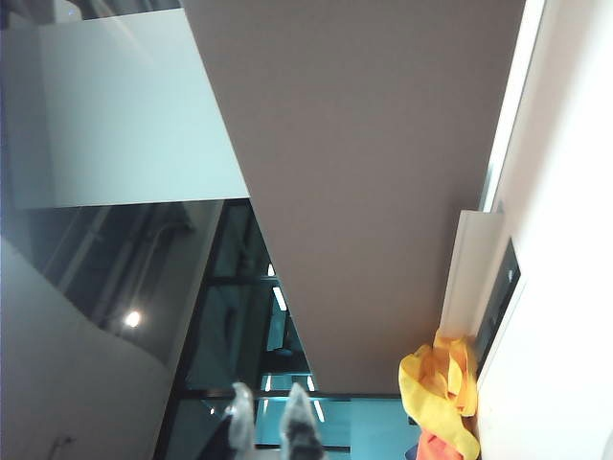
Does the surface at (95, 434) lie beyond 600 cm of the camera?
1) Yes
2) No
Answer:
2)
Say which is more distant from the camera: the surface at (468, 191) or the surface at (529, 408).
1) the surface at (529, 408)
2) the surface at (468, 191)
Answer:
2)
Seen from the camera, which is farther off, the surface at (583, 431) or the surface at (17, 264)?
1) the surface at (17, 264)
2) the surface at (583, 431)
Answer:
1)
